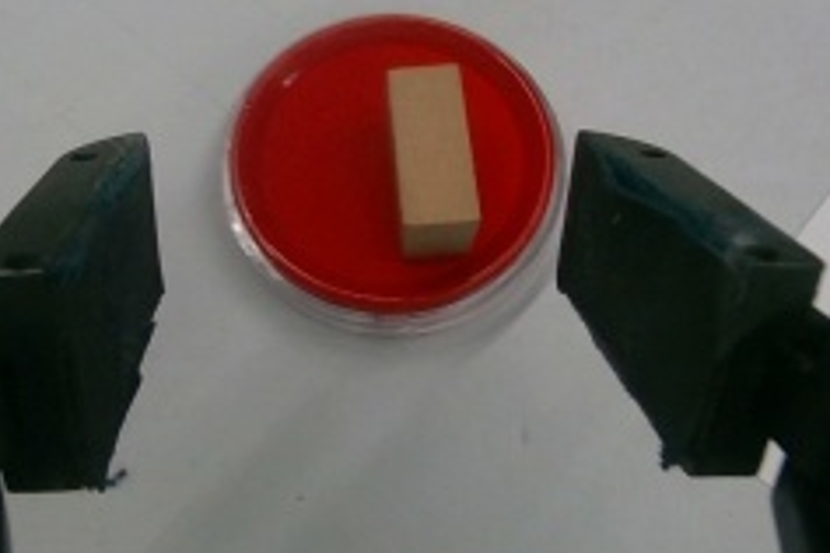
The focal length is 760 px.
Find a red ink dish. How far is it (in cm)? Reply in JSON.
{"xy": [309, 173], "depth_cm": 17.9}
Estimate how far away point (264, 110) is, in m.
0.183
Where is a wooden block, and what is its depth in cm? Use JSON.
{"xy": [432, 166], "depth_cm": 15.1}
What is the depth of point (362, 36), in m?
0.189
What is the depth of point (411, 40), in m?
0.189
